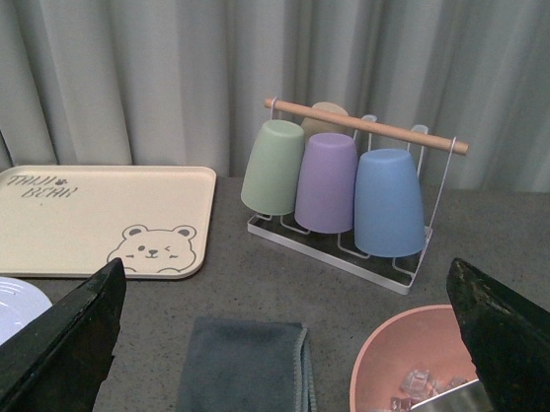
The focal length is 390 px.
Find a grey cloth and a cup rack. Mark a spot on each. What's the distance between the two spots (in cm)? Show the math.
Grey cloth: pixel (243, 364), depth: about 37.5 cm
Cup rack: pixel (335, 259), depth: about 50.0 cm
Offset in the image plane: about 13.8 cm
Depth offset = 50.0 - 37.5 = 12.5 cm
Distance = sqrt(offset in the image plane^2 + depth offset^2) = sqrt(13.8^2 + 12.5^2) = 18.6 cm
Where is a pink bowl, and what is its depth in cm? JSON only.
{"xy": [404, 362], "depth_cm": 32.1}
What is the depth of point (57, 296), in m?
0.464
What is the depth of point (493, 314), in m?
0.083
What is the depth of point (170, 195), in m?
0.643
